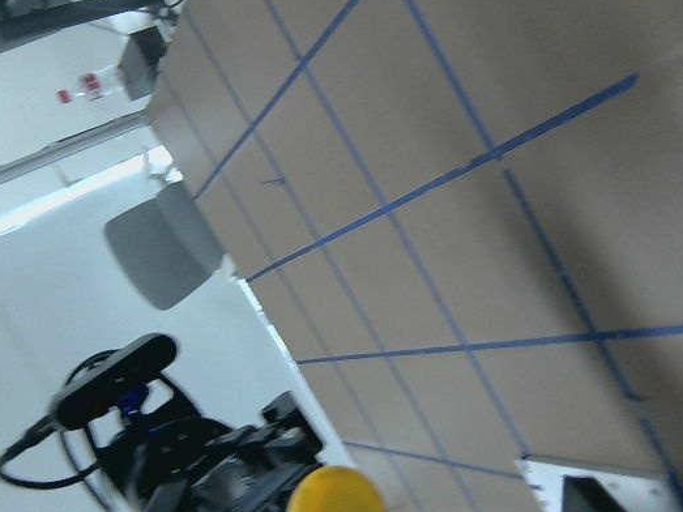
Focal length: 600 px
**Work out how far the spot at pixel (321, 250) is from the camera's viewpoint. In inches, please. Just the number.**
44.3

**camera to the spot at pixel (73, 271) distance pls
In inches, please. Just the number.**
91.8

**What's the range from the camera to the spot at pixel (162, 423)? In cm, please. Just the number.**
36.9

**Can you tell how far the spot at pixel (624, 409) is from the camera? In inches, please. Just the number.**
28.1

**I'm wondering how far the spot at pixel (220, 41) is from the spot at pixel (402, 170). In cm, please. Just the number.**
44.4

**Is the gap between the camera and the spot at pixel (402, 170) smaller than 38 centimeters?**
No.

